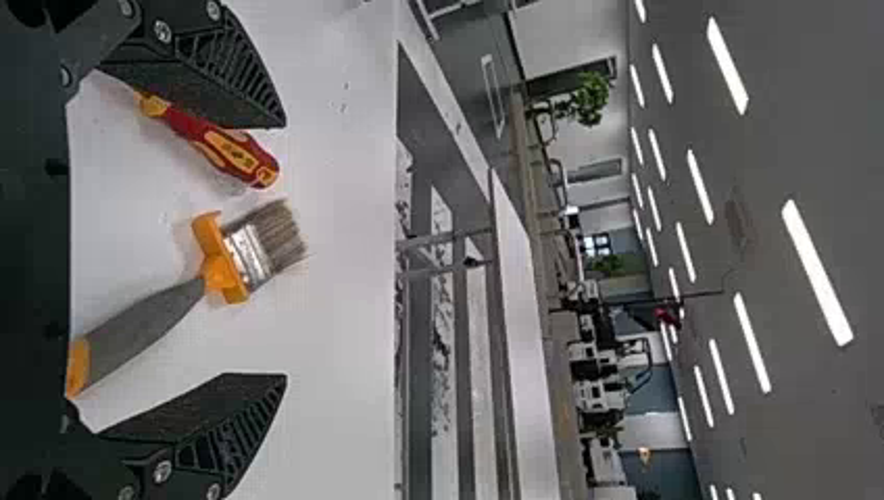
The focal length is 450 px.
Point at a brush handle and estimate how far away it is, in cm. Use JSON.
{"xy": [130, 332], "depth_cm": 23.8}
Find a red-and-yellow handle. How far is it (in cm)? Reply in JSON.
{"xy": [228, 148], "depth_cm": 31.8}
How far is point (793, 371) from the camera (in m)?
4.663
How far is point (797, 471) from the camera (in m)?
4.979
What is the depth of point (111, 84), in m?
0.270
